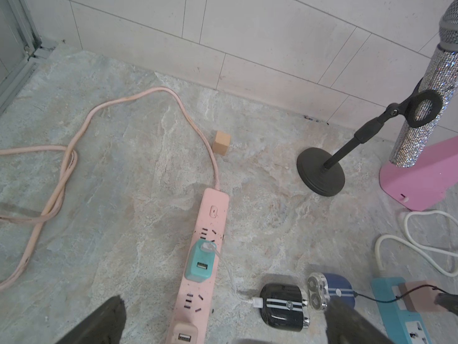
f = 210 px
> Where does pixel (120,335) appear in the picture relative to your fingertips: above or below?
Below
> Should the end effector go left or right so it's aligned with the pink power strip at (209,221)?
Left
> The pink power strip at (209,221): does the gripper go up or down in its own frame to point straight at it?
Down
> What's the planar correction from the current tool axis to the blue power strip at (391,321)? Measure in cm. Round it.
27 cm right; 25 cm down
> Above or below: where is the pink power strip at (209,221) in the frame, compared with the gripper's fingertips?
Above
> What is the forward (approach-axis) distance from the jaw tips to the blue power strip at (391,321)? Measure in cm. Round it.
Around 14 cm
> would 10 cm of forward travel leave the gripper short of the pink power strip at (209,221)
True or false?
True
